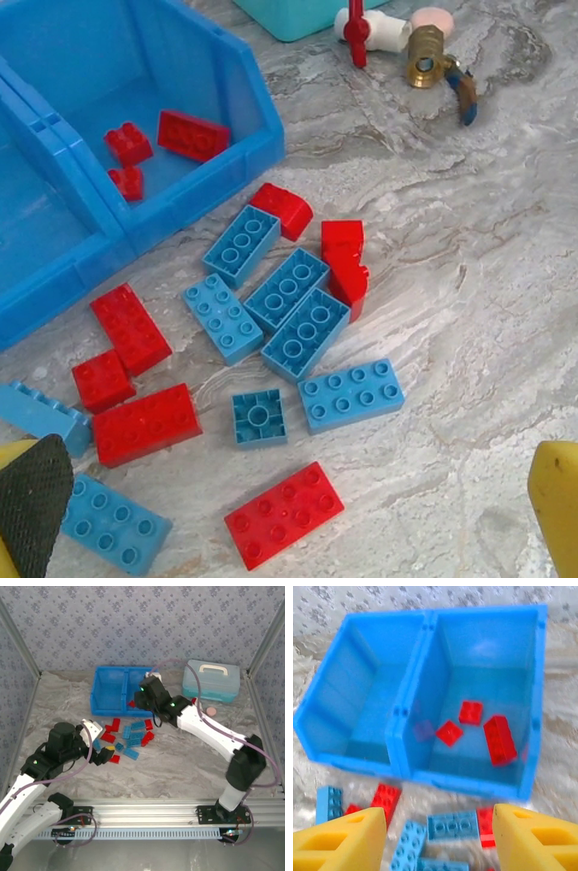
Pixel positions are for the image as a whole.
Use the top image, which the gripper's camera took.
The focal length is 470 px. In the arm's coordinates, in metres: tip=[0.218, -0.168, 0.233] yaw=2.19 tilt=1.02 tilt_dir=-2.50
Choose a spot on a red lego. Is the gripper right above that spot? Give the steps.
Red lego: pixel (285, 514)
Going straight down, the gripper lands at: (313, 550)
Gap right in the picture ≈ -0.015 m
Gap up in the picture ≈ 0.017 m
Picture right, in the arm's axes = (cos(yaw), sin(yaw)) = (cos(2.19), sin(2.19)) = (-0.580, 0.814)
Picture up, in the arm's axes = (-sin(yaw), cos(yaw)) = (-0.814, -0.580)
Move = gap right × picture right + gap up × picture up = -0.015 × (-0.580, 0.814) + 0.017 × (-0.814, -0.580) = (-0.005, -0.022) m
Target = tip + move = (0.218, -0.168) + (-0.005, -0.022) = (0.213, -0.190) m
Length of the move = √((-0.005)² + (-0.022)²) = 0.023 m
Lined up (within 0.02 m)? 0.023 ≥ 0.02, so no
